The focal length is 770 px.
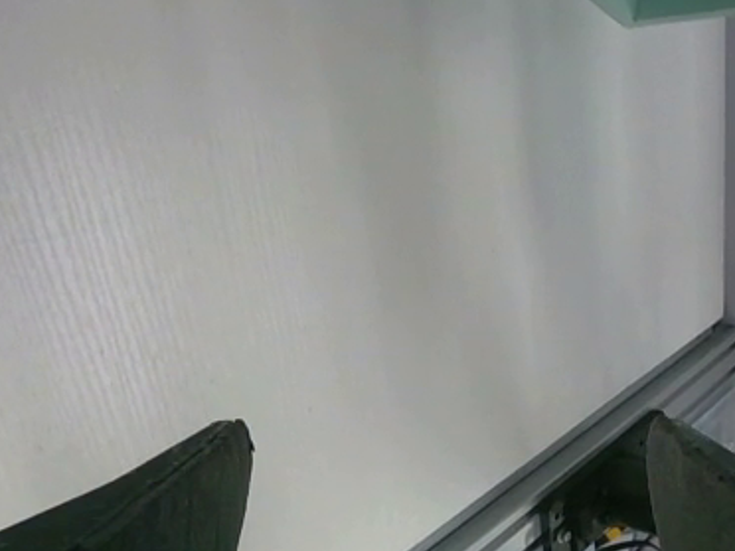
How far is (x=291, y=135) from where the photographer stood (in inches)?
15.76

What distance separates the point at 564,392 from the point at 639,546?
199 millimetres

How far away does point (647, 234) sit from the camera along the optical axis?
67.2 cm

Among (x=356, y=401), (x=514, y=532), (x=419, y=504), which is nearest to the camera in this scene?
(x=356, y=401)

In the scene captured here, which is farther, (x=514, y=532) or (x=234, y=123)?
(x=514, y=532)

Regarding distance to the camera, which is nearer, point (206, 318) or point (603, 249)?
point (206, 318)

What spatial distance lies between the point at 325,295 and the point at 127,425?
125 millimetres

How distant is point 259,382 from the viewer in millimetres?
400

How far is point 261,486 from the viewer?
407 millimetres

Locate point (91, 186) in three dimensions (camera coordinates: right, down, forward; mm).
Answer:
(-113, -36, 334)

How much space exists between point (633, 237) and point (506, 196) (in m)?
0.187

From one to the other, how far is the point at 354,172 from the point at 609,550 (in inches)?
17.28

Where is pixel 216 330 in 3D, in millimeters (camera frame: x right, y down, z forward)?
(-72, 27, 380)

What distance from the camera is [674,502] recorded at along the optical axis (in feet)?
0.395

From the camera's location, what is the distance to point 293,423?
0.418 meters

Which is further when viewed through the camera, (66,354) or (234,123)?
(234,123)

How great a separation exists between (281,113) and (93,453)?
18.3 cm

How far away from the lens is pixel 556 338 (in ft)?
1.931

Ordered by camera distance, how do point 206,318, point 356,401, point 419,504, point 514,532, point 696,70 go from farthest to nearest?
point 696,70 > point 514,532 > point 419,504 > point 356,401 > point 206,318

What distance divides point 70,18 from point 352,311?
0.200 m

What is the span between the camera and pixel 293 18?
1.298 ft

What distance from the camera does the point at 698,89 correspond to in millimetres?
713

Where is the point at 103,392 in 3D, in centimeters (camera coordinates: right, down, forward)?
(-11.4, 5.1, 34.4)
